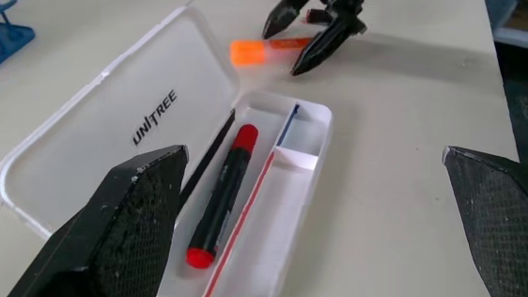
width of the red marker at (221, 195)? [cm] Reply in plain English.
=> The real width of the red marker at (221, 195) is roughly 1.6 centimeters.
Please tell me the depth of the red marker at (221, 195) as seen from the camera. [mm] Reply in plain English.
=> Relative to the camera, the red marker at (221, 195) sits at a depth of 257 millimeters.
